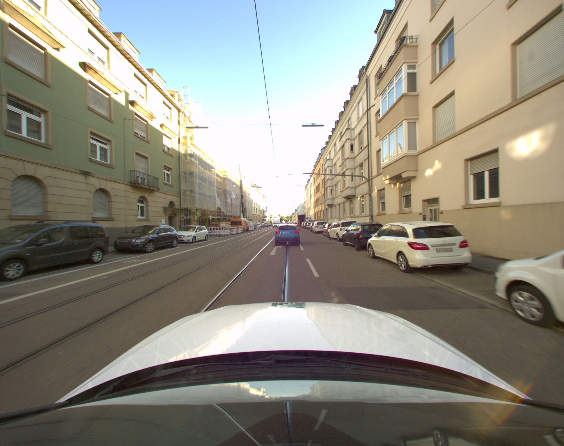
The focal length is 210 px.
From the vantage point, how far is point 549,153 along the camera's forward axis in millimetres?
6147

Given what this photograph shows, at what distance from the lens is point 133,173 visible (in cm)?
1687

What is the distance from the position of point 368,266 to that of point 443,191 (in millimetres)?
6382

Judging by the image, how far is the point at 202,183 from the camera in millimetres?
25820

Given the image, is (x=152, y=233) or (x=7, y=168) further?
(x=152, y=233)

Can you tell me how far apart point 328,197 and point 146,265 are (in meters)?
31.3

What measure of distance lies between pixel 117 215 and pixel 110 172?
294 centimetres

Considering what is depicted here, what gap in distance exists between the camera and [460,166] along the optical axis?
9.33 metres

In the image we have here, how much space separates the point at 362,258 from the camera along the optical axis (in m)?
9.25

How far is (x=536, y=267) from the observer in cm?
316

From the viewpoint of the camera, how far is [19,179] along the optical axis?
32.6ft

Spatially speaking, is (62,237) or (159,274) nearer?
(159,274)

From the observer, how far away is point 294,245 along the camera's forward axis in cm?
1432

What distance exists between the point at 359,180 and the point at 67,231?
22095 millimetres

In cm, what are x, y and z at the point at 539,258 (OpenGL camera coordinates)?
(378, -54, -315)

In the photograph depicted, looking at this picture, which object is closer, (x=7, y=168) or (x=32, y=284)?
(x=32, y=284)

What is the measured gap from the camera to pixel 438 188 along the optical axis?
1071 centimetres

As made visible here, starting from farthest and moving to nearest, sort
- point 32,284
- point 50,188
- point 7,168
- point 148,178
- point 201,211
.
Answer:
1. point 201,211
2. point 148,178
3. point 50,188
4. point 7,168
5. point 32,284

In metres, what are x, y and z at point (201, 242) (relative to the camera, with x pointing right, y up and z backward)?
(-7.68, -1.85, -19.27)

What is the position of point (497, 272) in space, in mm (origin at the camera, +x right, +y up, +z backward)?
(3811, -904, -3798)

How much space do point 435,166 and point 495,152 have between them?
9.62 ft

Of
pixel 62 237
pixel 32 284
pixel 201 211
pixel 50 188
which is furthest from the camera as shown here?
pixel 201 211

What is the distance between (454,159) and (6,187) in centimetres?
1999
